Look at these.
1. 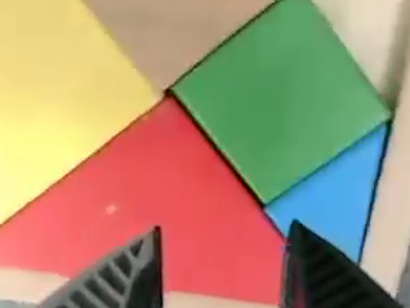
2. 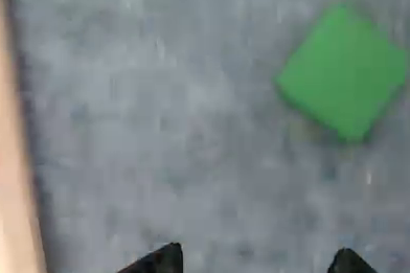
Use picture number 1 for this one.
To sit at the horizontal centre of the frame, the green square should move left.
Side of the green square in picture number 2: right.
